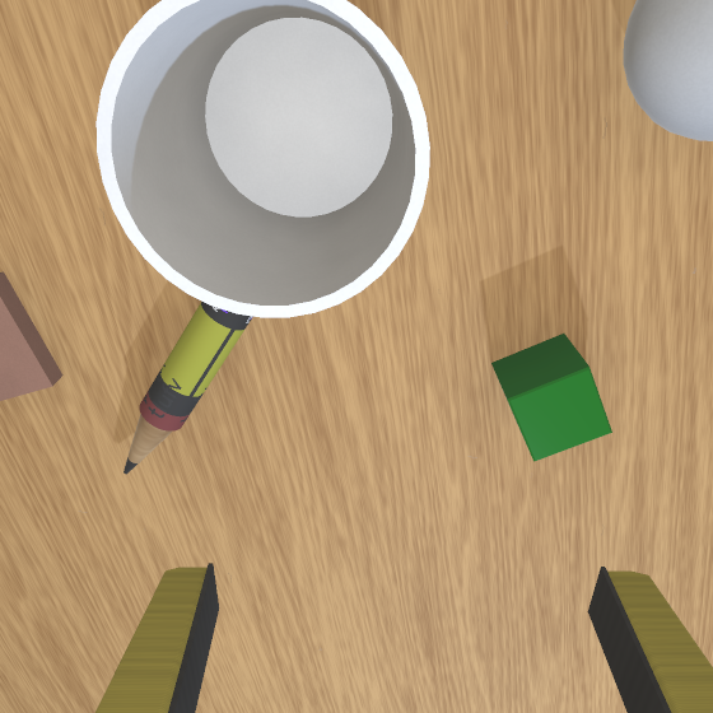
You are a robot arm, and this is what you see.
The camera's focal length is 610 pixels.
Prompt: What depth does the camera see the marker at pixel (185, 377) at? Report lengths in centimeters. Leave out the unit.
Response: 23.1

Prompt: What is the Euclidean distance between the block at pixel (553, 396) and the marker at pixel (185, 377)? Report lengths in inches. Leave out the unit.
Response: 5.4

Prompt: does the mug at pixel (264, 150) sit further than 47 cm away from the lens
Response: no

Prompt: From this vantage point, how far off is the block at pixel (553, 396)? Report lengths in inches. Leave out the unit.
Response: 8.7

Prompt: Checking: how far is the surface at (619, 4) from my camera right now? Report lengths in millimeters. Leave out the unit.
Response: 194

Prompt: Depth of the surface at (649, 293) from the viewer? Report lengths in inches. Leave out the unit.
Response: 9.3

